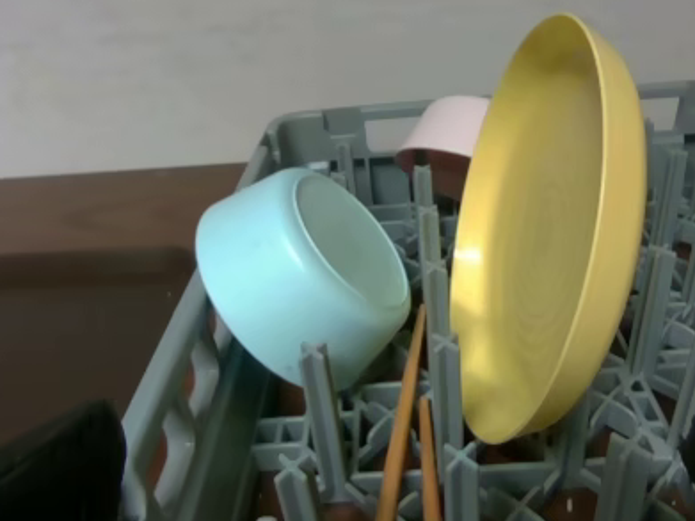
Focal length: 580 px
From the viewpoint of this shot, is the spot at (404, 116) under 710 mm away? Yes
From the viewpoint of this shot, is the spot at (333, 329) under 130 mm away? No
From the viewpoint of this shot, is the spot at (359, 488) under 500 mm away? Yes
